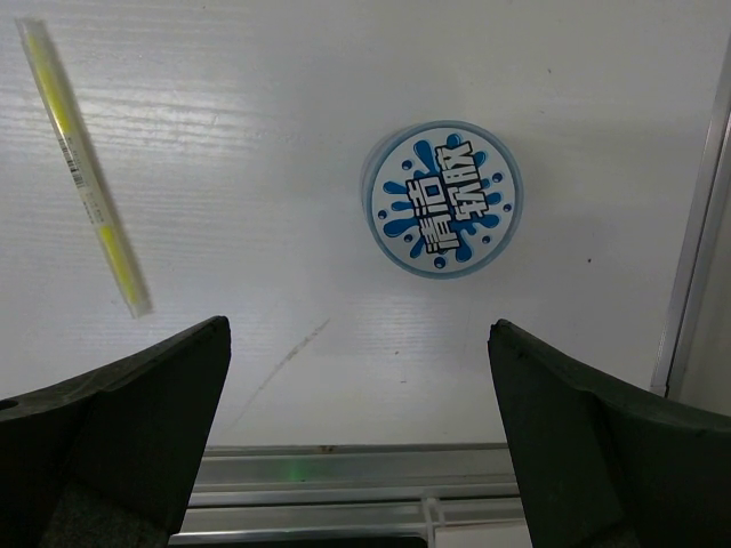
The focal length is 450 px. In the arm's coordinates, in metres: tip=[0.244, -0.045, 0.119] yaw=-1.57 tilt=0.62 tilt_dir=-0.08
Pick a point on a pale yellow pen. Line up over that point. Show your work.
Pale yellow pen: pixel (41, 56)
Spot straight below the gripper: (355, 257)
Gap right in the image ≈ -0.150 m
Gap up in the image ≈ 0.101 m
Image right, in the arm's axes = (cos(yaw), sin(yaw)) = (cos(-1.57), sin(-1.57)) = (0.001, -1.000)
Image up, in the arm's axes = (-sin(yaw), cos(yaw)) = (1.000, 0.001)
Move = gap right × image right + gap up × image up = -0.150 × (0.001, -1.000) + 0.101 × (1.000, 0.001) = (0.101, 0.150) m
New position = tip + move = (0.244, -0.045) + (0.101, 0.150) = (0.345, 0.105) m
Distance to move = √(0.101² + 0.150²) = 0.181 m
Already lined up (within 0.02 m)? 0.181 ≥ 0.02, so no
